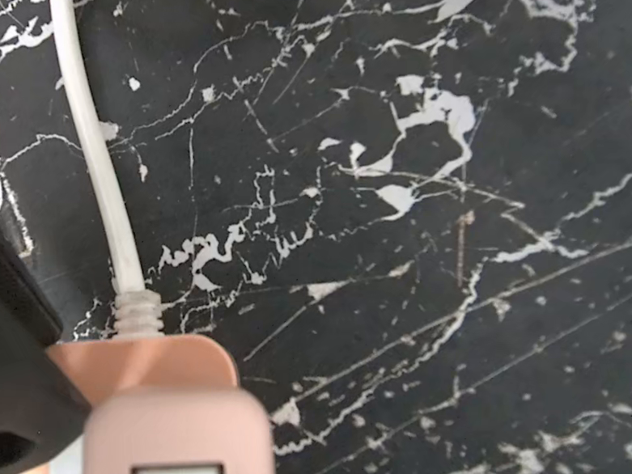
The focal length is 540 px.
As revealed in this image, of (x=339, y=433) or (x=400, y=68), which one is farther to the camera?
(x=400, y=68)

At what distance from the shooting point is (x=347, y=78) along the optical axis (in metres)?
0.171

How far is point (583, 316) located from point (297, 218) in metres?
0.077

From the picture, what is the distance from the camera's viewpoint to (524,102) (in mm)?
176

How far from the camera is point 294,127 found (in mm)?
165

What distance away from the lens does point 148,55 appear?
0.164 m

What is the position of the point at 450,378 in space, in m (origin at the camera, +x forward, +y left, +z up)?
(0.155, -0.032, -0.034)

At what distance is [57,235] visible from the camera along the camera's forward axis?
0.487 ft

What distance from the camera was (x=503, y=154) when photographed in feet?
0.561

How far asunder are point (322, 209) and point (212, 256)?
0.034 meters

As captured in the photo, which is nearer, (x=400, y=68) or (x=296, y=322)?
(x=296, y=322)

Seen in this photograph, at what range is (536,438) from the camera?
0.507 ft

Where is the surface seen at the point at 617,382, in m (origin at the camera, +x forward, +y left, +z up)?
(0.161, -0.072, -0.033)

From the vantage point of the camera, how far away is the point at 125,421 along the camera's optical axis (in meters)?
0.072

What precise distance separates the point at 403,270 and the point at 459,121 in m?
0.045

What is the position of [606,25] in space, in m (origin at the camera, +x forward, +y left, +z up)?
(0.184, -0.083, 0.060)

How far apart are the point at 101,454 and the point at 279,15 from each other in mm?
140

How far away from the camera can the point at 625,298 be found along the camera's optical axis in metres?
0.166

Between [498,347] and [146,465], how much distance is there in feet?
0.361

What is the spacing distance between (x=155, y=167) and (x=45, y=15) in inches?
2.55
